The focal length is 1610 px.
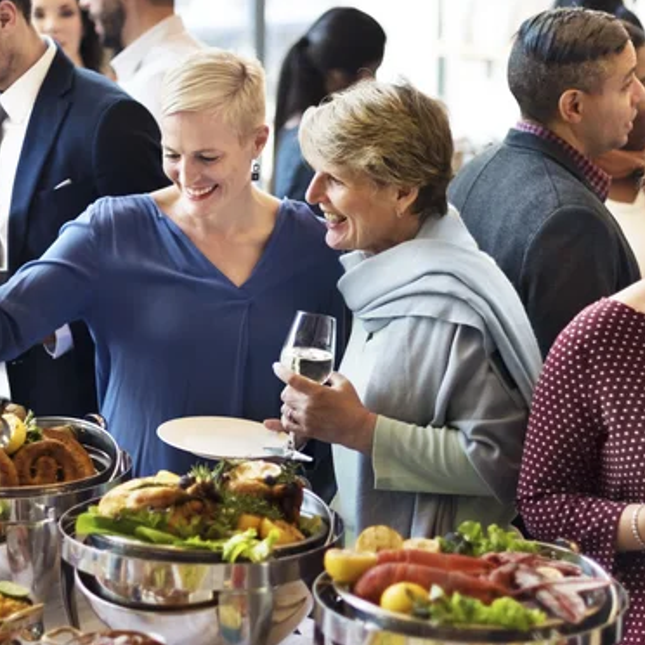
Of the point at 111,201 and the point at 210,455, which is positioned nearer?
the point at 210,455

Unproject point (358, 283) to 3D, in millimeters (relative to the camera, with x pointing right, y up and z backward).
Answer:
(59, 65, -2664)

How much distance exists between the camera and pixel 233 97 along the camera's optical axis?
2.72 meters

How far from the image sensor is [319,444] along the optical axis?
294 centimetres

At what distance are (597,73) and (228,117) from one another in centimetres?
82

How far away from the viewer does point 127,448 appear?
288 centimetres

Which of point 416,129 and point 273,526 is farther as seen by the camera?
point 416,129

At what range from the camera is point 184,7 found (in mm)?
8431

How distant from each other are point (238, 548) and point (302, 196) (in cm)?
213

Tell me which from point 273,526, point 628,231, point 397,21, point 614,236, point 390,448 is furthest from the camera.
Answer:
point 397,21

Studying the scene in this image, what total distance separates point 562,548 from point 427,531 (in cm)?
57

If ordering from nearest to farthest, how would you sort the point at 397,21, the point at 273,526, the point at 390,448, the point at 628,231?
the point at 273,526
the point at 390,448
the point at 628,231
the point at 397,21

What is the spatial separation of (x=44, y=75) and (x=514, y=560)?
1896 millimetres

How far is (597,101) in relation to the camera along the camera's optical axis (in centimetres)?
315

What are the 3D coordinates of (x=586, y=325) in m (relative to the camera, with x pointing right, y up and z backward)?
(0.39, 0.00, -2.38)

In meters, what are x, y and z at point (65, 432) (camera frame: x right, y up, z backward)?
(-0.40, -0.17, -2.49)

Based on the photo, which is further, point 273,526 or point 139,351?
point 139,351

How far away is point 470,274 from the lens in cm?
254

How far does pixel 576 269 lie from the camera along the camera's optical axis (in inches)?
117

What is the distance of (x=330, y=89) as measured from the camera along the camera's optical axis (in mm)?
4215

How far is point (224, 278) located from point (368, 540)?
923mm

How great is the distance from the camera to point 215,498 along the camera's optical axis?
215 centimetres

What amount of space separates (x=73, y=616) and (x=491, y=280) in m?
0.84
